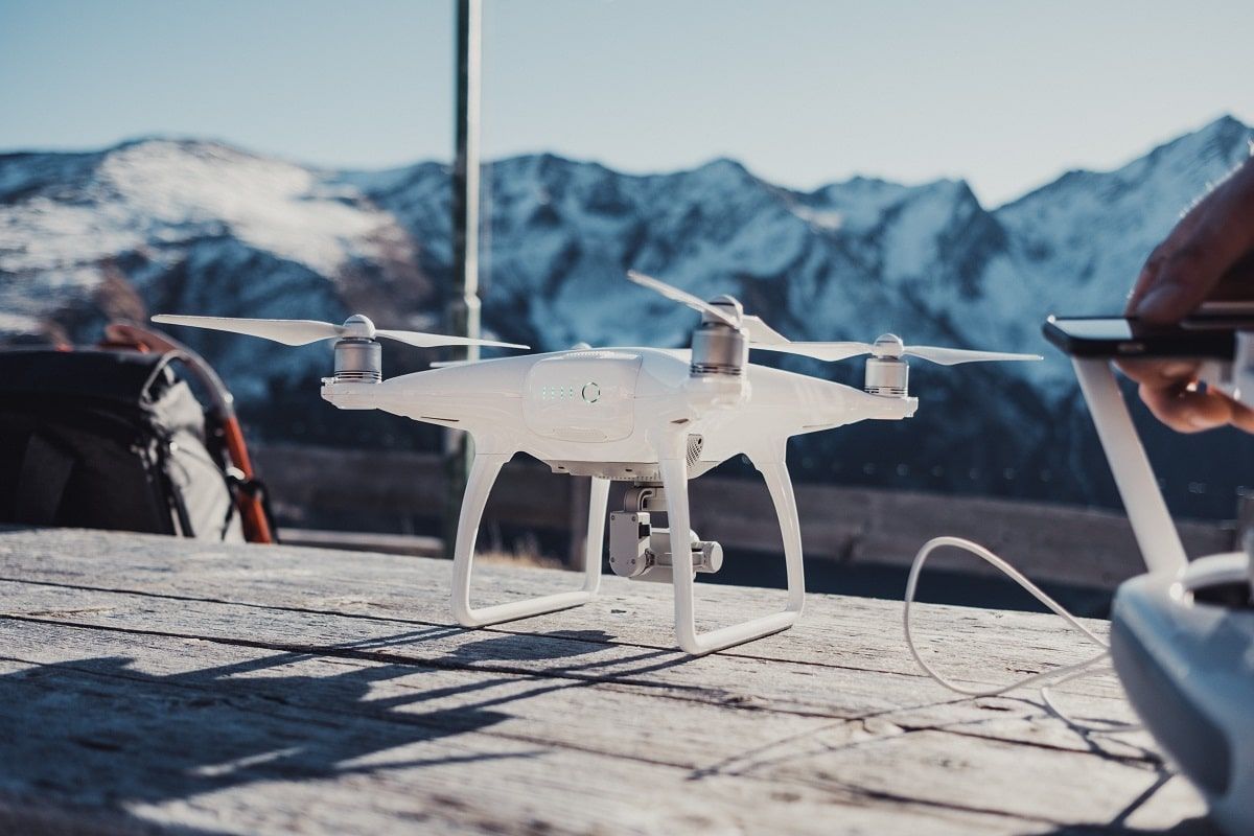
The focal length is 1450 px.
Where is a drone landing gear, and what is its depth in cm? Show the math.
Pixel: (686, 584)
Endpoints: (732, 645), (751, 457)
Span in pixels = sqrt((751 - 732)^2 + (645 - 457)^2) = 189 px
Physical span: about 12.3 cm
Depth = focal length * physical span / span in pixels = 1450 * 12.3 / 189 = 94.4 cm
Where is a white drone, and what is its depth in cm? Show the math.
Pixel: (623, 435)
Endpoints: (159, 316), (1012, 353)
Span in pixels = sqrt((1012 - 159)^2 + (353 - 316)^2) = 854 px
Physical span: about 53.8 cm
Depth = focal length * physical span / span in pixels = 1450 * 53.8 / 854 = 91.3 cm
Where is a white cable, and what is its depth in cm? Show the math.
Pixel: (1035, 677)
Endpoints: (914, 559), (1133, 729)
Span in pixels = sqrt((1133 - 914)^2 + (729 - 559)^2) = 277 px
Physical span: about 16.5 cm
Depth = focal length * physical span / span in pixels = 1450 * 16.5 / 277 = 86.4 cm
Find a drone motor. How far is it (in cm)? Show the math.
Pixel: (720, 341)
Endpoints: (716, 374), (726, 296)
Span in pixels = sqrt((726 - 716)^2 + (374 - 296)^2) = 79 px
Physical span: about 4.3 cm
Depth = focal length * physical span / span in pixels = 1450 * 4.3 / 79 = 78.9 cm
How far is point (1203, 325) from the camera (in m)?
0.655
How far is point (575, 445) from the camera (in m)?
0.903
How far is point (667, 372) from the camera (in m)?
0.866
